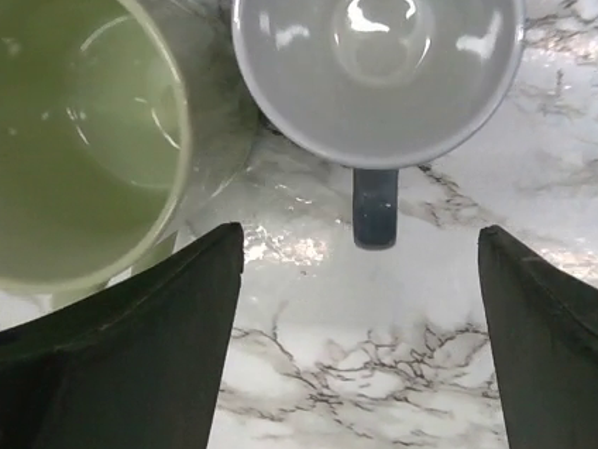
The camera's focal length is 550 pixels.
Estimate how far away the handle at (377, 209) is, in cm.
16.2
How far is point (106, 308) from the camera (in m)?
0.090
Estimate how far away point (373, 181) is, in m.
0.156
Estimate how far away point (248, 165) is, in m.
0.226
